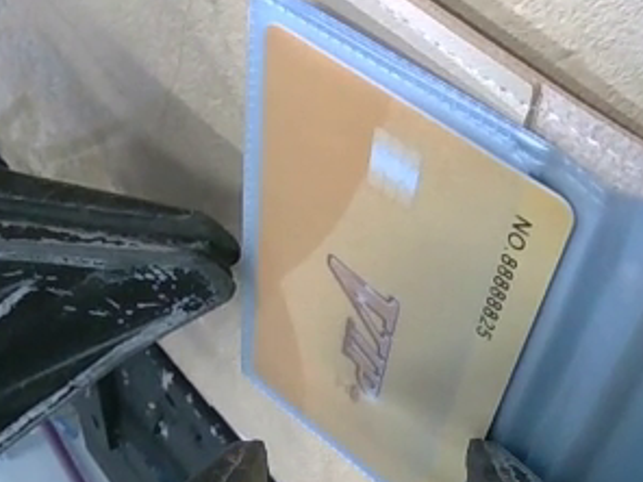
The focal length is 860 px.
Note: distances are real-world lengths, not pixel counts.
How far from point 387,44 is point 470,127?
19 millimetres

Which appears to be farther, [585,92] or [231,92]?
[231,92]

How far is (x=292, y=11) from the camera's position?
12.6cm

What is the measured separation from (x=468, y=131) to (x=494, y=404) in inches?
1.71

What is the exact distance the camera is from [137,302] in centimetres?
16.7

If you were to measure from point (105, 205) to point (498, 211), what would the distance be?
0.08 m

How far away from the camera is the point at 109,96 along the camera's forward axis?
235mm

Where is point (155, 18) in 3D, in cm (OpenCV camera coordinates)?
(-3.6, -4.8, 19.7)

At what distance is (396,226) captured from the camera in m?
0.13

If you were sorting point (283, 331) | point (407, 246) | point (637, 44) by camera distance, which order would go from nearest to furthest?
point (637, 44) < point (407, 246) < point (283, 331)

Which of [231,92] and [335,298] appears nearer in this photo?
[335,298]

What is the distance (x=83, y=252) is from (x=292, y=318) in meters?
0.04

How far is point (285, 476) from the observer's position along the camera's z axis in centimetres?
23.1

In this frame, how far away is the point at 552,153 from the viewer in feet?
0.34

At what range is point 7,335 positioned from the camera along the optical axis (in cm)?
17.5

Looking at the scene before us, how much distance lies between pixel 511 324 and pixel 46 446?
1.365 ft

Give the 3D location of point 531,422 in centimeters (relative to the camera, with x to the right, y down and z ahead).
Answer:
(3.1, 2.7, 12.3)

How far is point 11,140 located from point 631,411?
283 mm

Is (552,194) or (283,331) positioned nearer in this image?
(552,194)

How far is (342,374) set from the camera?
0.16 metres

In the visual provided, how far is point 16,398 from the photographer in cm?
18.4

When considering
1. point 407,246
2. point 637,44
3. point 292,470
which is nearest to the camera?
point 637,44

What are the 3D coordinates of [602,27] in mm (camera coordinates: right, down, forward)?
(32, -25, 101)
